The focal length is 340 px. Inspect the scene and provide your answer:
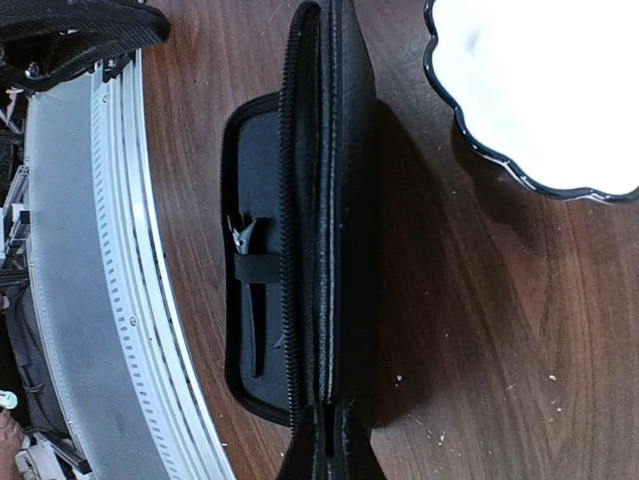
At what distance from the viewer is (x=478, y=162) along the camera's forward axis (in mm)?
164

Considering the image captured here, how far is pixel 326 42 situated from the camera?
84 millimetres

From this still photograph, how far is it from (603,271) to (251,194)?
0.220 metres

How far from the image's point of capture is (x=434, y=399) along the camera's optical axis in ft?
0.581

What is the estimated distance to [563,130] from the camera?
134mm

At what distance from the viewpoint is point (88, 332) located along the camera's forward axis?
0.386 meters

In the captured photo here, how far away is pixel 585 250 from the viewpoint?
0.453 ft

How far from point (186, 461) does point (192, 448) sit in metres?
0.027

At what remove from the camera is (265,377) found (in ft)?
0.749

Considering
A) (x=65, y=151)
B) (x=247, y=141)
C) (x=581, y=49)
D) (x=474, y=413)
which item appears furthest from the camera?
(x=65, y=151)

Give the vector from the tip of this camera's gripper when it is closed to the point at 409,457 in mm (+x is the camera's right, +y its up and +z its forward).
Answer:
(54, -88, 92)

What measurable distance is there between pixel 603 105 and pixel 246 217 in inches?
8.96

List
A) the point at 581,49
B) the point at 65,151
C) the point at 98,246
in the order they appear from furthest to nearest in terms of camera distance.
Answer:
the point at 65,151 > the point at 98,246 > the point at 581,49

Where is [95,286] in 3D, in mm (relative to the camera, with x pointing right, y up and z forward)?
(-292, -62, 361)

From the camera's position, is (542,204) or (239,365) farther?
(239,365)

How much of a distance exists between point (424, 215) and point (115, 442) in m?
0.533

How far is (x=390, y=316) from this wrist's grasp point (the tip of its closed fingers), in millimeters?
105

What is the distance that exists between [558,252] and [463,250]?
0.172 ft

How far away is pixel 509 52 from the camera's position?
144mm

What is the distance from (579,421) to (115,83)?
54.7cm

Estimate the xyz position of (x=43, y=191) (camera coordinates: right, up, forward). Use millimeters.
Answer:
(-535, 88, 486)

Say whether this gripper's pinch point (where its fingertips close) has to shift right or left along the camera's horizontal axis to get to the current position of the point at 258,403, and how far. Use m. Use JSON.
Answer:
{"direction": "left", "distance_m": 0.052}

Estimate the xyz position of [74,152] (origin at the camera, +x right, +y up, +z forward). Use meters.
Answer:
(-0.373, 0.127, 0.399)

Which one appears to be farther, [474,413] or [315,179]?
[474,413]

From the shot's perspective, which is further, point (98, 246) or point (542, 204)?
point (98, 246)

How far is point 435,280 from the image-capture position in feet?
0.581

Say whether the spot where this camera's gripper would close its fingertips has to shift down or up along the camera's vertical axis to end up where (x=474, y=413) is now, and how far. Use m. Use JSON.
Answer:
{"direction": "down", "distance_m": 0.047}
